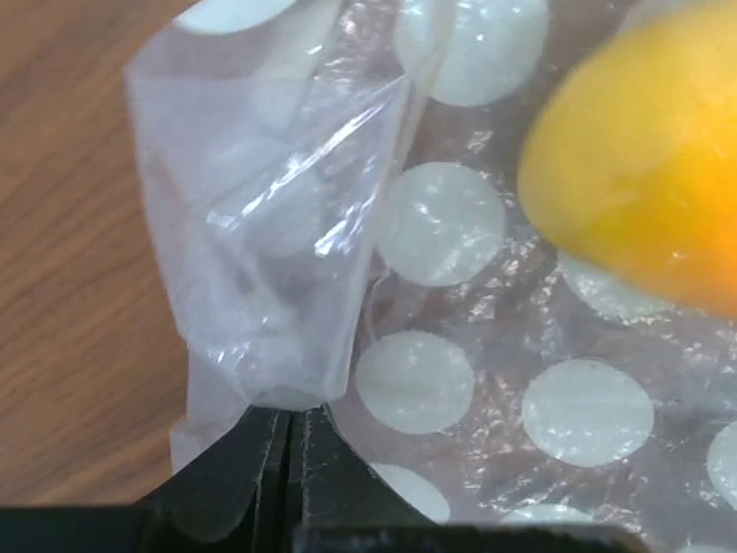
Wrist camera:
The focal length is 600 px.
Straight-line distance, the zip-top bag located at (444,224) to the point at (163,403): 4in.
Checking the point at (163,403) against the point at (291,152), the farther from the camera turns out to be the point at (163,403).
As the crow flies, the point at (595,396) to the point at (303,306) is 3in.
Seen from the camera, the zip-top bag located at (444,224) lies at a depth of 6in.
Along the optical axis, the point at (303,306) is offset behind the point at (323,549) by 4in.
